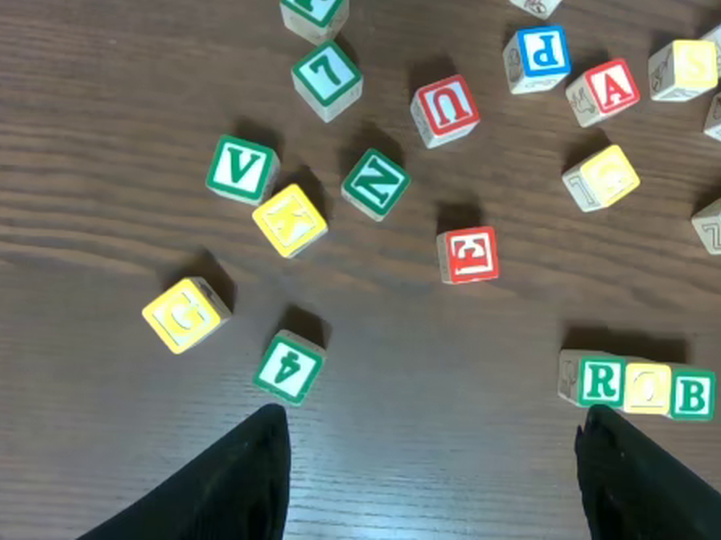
The approach-axis offset between the TCP and the yellow block at pixel (288,219) is 20 cm.
With respect to the fingers, the green block at pixel (379,181) is located on the left.
The forward offset of the red-lettered cube at pixel (468,251) from the gripper's fingertips along the tool axis is 20 cm.
